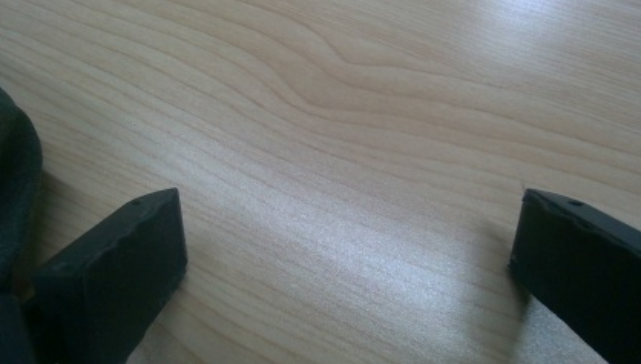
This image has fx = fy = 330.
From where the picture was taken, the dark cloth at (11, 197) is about 9 cm away.
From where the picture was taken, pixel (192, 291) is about 10 cm away.
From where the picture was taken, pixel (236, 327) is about 9 cm away.
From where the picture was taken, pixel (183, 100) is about 13 cm away.
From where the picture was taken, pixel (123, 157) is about 12 cm away.
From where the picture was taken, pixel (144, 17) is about 14 cm away.
